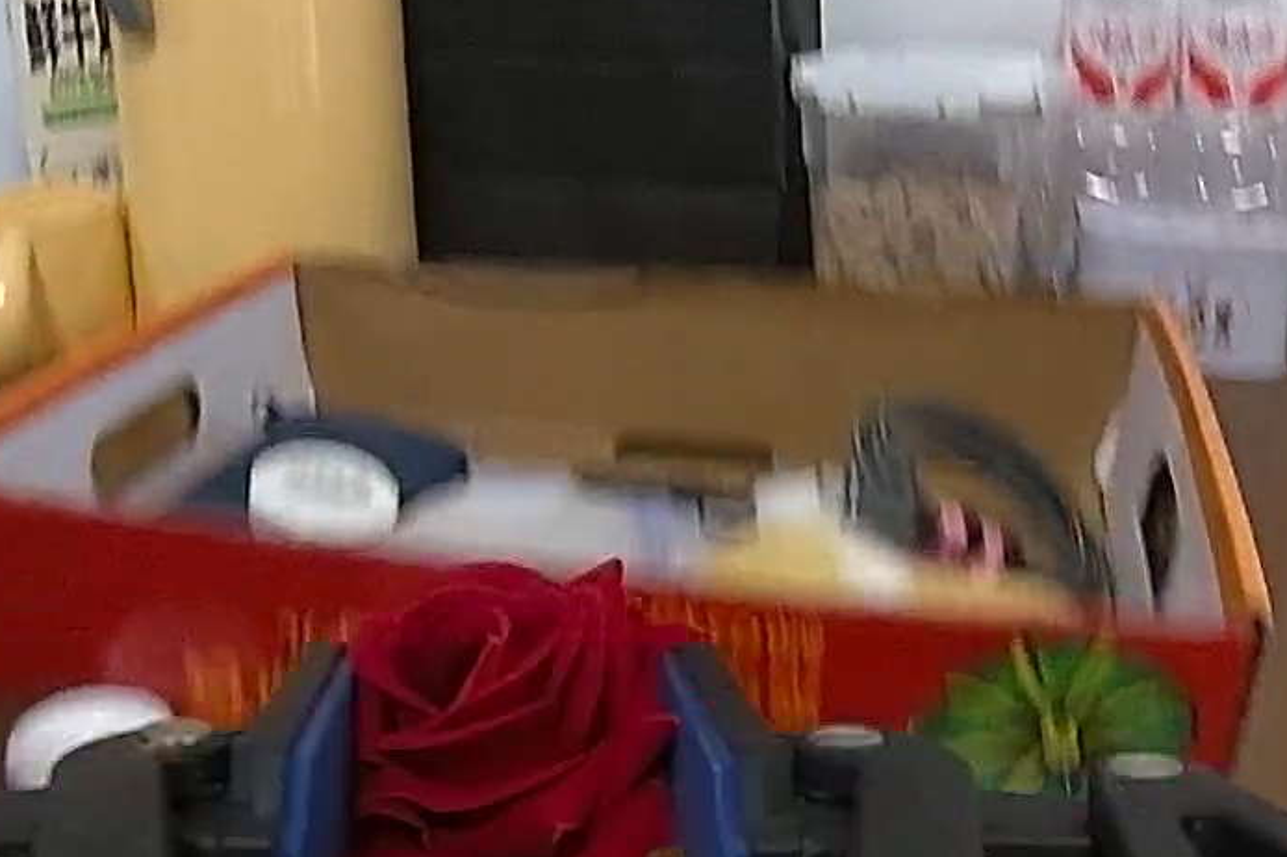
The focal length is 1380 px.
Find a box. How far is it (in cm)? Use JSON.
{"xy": [49, 570], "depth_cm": 32.4}
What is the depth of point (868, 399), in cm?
47.5
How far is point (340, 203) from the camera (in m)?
0.62
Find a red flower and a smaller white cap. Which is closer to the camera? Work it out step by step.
Red flower: at (512, 729), depth ≈ 12.6 cm
Smaller white cap: at (306, 479), depth ≈ 37.3 cm
Depths: 12.6 < 37.3
Closer: red flower
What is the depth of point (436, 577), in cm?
28.3
